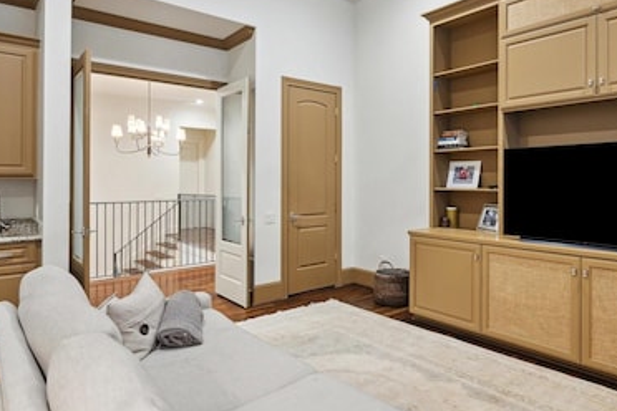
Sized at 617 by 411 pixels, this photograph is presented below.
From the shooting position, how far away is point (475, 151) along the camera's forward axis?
4.07 metres

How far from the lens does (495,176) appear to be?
396 centimetres

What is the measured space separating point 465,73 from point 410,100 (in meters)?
0.80

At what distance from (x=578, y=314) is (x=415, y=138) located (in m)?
2.46

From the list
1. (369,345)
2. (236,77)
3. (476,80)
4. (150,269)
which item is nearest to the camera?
(369,345)

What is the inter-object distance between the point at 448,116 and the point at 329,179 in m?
1.64

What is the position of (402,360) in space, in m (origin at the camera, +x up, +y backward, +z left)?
(-1.08, -3.19, -0.67)

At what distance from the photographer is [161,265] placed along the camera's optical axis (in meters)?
7.36

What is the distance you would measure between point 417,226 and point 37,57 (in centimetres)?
371

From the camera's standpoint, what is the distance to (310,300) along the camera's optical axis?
16.1 feet

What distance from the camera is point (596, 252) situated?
2.82m

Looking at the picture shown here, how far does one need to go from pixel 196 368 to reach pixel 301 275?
314 centimetres

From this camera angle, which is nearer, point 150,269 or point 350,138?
point 350,138

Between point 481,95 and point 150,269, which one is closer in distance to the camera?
point 481,95

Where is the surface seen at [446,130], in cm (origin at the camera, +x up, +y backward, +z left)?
(73, -434, -136)

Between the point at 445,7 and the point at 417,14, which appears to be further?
the point at 417,14

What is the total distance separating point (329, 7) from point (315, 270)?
3.07m

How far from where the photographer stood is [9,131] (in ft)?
12.6

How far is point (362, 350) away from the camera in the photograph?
3.39 metres

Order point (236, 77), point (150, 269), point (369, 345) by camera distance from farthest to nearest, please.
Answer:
point (150, 269) > point (236, 77) > point (369, 345)

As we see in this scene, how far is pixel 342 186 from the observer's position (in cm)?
551

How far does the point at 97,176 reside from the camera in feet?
31.9

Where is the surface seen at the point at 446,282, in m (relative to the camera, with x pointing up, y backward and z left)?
(-0.64, -3.76, -1.17)
